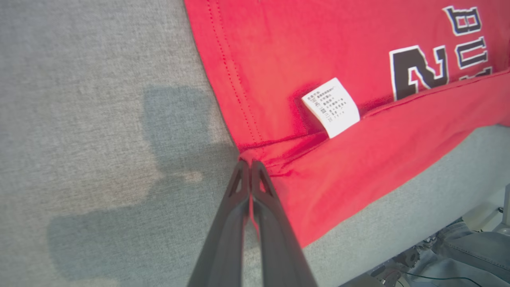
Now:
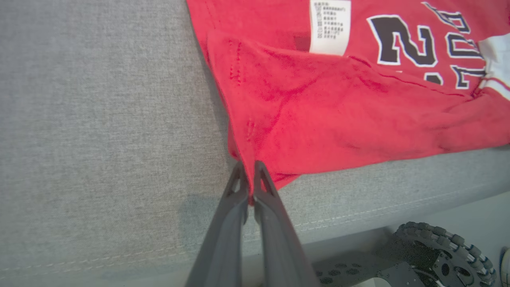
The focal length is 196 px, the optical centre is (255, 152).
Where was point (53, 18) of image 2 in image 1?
[124, 256]
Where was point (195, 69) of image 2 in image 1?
[257, 255]
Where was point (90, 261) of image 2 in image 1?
out of view
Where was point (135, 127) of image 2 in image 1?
out of view
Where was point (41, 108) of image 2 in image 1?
out of view
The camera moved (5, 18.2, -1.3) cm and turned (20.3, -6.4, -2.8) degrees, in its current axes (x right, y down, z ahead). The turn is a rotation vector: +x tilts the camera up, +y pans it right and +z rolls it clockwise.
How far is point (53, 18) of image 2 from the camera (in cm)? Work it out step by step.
Same point in image 1: (124, 256)
Lens distortion: too large to triangulate
Depth ~ 11.0 cm
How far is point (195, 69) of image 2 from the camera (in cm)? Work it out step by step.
Same point in image 1: (257, 255)
Lens distortion: small
Without the rotation = (257, 255) rotated by (-20.3, 6.4, 2.8) degrees = (275, 372)
Parallax in y = 372 - 69 = 303 px
Pixels from centre = 372 - 152 = 220 px
Depth = (focal length * move down - pixels from centre * move ahead) / parallax = (196 * 18.2 - 220 * (-1.3)) / 303 = (3567.2 - (-286)) / 303 = 3853.2 / 303 = 12.7 cm
